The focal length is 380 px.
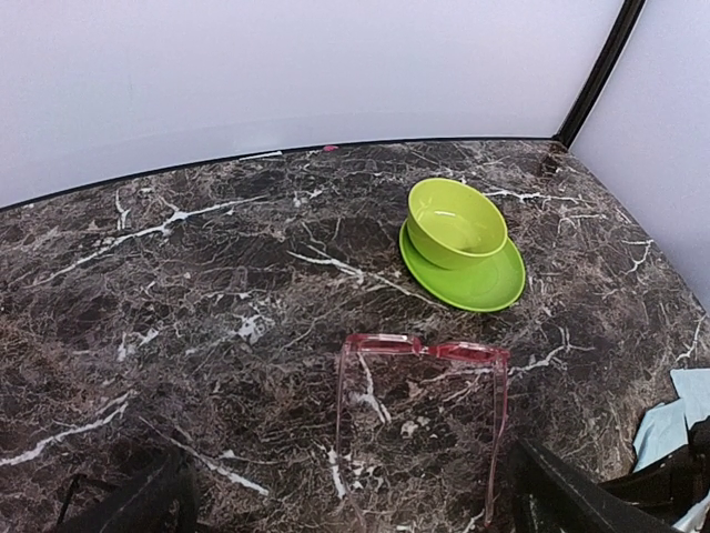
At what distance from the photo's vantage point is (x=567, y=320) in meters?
0.39

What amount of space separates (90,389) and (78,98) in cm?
31.7

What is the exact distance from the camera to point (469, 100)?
1.894ft

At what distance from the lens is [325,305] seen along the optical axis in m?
0.35

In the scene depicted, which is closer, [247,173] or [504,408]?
[504,408]

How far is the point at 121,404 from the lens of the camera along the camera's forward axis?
0.26m

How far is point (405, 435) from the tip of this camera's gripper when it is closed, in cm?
21.5

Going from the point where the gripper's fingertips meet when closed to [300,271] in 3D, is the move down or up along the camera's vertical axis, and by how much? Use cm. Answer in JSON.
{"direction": "up", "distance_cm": 5.0}

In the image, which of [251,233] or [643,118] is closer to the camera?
[251,233]

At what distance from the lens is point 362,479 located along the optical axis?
0.26 m

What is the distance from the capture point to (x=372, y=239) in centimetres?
41.7

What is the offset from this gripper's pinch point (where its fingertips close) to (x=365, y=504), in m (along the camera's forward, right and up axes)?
(0.154, 0.012, -0.122)

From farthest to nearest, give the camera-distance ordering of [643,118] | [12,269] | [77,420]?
1. [643,118]
2. [12,269]
3. [77,420]

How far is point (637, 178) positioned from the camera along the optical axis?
61.9cm

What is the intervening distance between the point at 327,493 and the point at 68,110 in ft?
1.55

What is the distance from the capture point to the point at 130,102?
0.37 m

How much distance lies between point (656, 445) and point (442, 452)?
27.3 centimetres

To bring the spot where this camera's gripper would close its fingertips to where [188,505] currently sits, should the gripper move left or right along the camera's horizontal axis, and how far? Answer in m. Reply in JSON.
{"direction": "left", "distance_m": 0.042}

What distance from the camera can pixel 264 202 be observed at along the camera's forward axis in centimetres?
42.6

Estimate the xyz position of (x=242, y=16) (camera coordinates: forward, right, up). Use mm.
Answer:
(350, -115, 279)

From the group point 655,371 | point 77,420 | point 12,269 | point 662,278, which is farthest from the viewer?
point 662,278

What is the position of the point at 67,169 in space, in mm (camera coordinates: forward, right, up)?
(388, -358, 126)

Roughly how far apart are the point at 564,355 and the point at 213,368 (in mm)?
352

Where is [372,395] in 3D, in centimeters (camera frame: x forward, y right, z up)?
(30.5, 2.2, -10.6)

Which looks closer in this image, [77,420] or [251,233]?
[77,420]

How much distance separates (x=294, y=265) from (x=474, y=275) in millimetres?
193

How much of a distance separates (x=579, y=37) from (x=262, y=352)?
759mm
